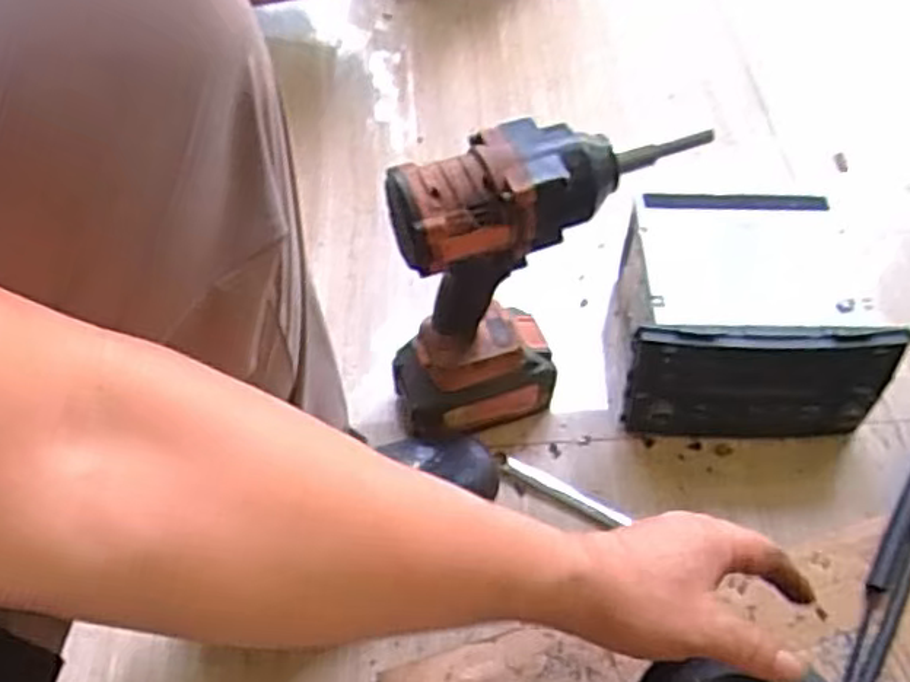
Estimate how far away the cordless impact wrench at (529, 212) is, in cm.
68.4
